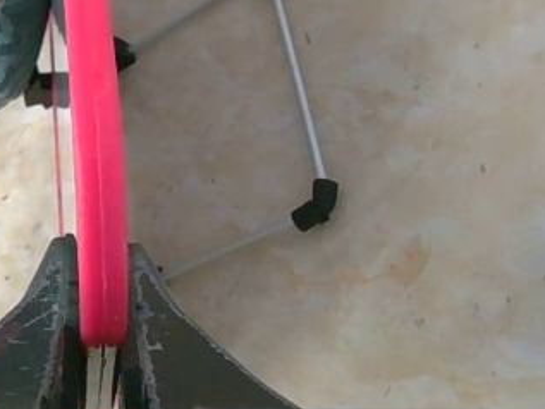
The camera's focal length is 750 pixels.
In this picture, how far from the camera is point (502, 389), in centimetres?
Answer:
28.4cm
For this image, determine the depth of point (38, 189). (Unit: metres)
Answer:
0.458m
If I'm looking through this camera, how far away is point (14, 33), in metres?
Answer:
0.369m
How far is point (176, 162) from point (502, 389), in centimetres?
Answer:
19.5cm
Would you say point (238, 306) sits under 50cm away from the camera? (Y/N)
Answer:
Y
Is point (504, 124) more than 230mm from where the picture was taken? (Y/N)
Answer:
Y
